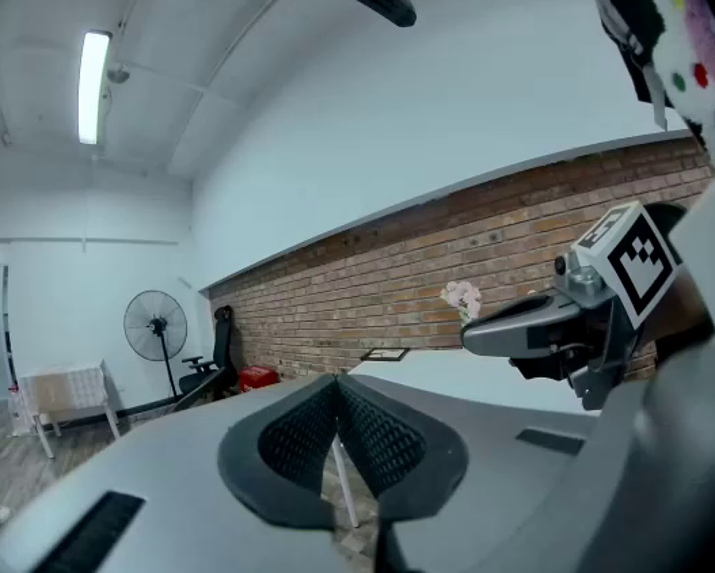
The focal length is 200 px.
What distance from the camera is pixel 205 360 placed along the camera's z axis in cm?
230.1

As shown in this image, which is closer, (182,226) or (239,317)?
(239,317)

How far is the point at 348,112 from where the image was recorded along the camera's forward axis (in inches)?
35.66

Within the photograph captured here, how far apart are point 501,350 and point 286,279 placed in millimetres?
1469

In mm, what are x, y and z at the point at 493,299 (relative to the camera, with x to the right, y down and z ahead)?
(571, 59, 793)

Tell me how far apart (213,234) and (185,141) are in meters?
1.333

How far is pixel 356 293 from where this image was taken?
3.794 feet

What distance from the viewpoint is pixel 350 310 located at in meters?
1.183

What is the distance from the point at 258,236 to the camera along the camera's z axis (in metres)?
1.417

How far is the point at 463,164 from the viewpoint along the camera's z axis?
2.216 ft

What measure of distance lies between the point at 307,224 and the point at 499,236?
973mm

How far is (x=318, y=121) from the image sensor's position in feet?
3.351

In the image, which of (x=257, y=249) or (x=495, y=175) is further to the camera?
(x=257, y=249)

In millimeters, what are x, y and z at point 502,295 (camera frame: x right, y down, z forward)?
(604, 42, 771)

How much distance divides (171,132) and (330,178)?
8.197ft

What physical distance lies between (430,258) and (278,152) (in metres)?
1.265

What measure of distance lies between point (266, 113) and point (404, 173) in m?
1.478

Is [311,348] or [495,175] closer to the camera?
[495,175]

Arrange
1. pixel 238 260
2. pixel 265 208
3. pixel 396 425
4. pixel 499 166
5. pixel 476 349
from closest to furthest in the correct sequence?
pixel 396 425, pixel 476 349, pixel 499 166, pixel 265 208, pixel 238 260

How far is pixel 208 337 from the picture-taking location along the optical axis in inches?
94.25

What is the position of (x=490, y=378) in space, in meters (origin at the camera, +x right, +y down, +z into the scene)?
(0.419, 0.288, 0.567)

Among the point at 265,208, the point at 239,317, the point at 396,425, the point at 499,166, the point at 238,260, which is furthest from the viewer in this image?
the point at 239,317

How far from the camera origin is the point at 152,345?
64.33 inches
